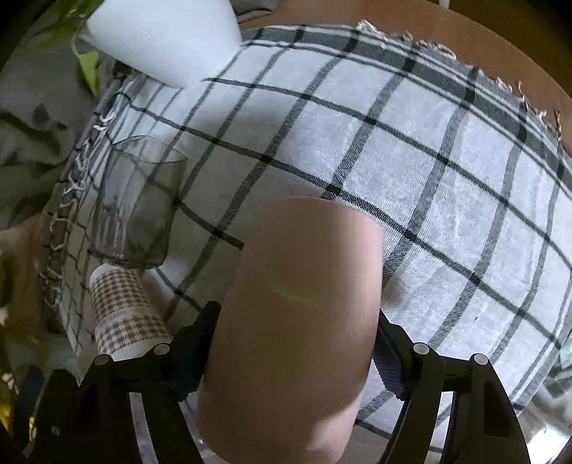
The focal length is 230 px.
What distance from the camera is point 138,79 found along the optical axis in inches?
8.93

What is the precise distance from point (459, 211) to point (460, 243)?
0.020 metres

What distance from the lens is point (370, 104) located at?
5.26 inches

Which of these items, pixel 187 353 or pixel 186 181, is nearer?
pixel 187 353

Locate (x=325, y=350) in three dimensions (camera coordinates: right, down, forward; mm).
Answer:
(13, 39, 67)

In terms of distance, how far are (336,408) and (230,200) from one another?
138 millimetres

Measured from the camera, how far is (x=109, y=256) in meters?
0.125

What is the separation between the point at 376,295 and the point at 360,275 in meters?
0.015

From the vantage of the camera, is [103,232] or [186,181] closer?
[103,232]

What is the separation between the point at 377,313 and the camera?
85 mm

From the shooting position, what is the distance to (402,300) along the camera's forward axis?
0.367 ft

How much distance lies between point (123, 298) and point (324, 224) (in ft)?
0.475

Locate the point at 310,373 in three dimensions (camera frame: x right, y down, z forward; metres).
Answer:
(0.008, 0.046, 0.063)

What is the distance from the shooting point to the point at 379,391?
105 mm

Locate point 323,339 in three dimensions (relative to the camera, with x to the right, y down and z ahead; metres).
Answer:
(0.012, 0.035, 0.068)

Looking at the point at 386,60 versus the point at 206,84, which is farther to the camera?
the point at 206,84

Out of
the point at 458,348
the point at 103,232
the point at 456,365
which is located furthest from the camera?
the point at 103,232

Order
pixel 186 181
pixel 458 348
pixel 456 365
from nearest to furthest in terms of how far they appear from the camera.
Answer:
pixel 456 365, pixel 458 348, pixel 186 181

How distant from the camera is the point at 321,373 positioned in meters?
0.064

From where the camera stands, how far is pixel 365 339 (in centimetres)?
7.6

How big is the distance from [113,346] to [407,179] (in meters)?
0.209

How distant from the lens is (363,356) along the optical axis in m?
0.073

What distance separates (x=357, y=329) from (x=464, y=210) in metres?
0.102
